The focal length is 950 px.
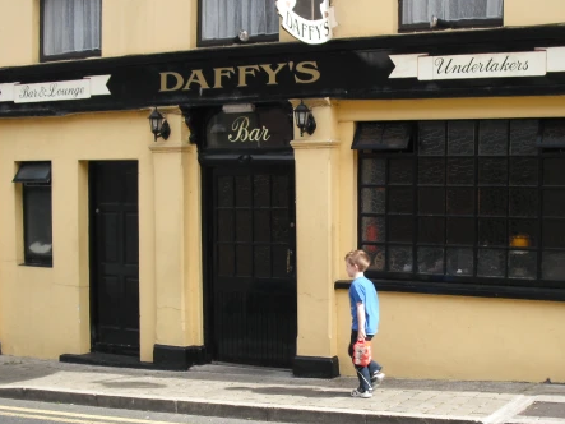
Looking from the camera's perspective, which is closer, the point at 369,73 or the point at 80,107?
the point at 369,73

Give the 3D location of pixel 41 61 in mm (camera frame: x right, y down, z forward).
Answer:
(-3376, -2093, 13502)

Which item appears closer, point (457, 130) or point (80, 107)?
point (457, 130)

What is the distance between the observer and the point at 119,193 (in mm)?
13128

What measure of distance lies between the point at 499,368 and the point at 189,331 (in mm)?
4007

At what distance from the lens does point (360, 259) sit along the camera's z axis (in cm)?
952

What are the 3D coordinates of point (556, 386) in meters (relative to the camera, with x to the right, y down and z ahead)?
(2.85, 1.81, 9.82)

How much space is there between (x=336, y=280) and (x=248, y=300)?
1403mm

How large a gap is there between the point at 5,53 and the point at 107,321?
4108mm

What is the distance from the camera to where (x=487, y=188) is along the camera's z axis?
1041 cm

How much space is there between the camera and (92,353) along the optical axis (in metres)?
13.3

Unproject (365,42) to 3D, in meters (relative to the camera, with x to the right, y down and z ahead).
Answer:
(0.92, -1.87, 10.74)

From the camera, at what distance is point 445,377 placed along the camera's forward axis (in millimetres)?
10506

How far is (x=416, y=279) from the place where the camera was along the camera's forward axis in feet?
35.3

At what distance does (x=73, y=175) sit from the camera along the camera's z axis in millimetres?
13173

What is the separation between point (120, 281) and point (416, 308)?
4.50 metres

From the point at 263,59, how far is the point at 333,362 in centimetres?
365

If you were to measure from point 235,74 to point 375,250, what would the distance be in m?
2.72

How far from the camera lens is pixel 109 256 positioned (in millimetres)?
13281

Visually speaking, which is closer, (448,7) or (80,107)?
(448,7)

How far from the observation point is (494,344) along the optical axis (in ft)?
33.6
